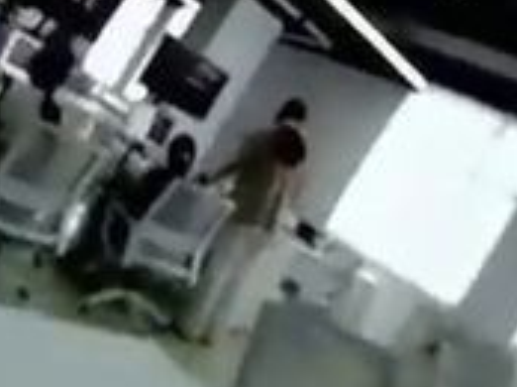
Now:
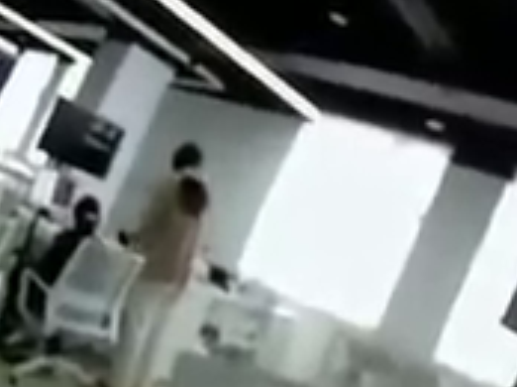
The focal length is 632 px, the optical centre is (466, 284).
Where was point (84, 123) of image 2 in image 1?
[188, 63]
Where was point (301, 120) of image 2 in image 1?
[408, 89]
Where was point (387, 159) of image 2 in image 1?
[489, 138]
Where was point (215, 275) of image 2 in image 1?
[302, 230]
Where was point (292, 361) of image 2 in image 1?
[370, 326]
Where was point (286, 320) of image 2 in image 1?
[369, 284]
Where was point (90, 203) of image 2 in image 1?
[186, 144]
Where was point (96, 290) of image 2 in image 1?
[182, 229]
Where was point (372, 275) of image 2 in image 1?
[460, 252]
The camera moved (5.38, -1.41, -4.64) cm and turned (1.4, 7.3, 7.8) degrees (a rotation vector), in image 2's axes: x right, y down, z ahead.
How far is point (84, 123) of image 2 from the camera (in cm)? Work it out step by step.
In image 1: (188, 63)
Lens distortion: too large to triangulate
Depth by eye: about 309.5 cm
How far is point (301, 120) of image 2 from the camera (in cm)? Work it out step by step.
In image 1: (408, 89)
Lens distortion: too large to triangulate
Depth by eye: about 602.6 cm
